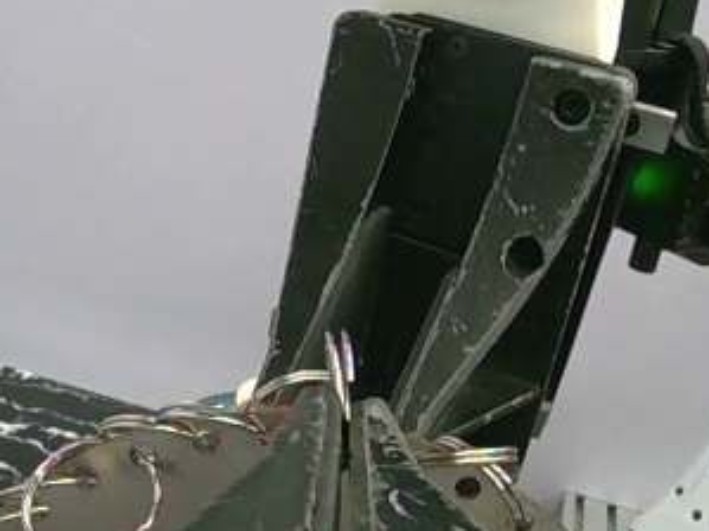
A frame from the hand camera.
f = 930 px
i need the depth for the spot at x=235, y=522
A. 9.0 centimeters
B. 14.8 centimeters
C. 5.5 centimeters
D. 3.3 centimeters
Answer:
A.
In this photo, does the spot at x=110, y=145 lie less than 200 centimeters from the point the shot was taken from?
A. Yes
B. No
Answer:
A.
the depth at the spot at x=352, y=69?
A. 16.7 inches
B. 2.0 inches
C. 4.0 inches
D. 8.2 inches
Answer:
D.
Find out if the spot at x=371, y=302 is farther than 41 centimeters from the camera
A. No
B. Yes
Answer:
A.
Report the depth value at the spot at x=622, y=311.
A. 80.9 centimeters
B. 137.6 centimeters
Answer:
A.
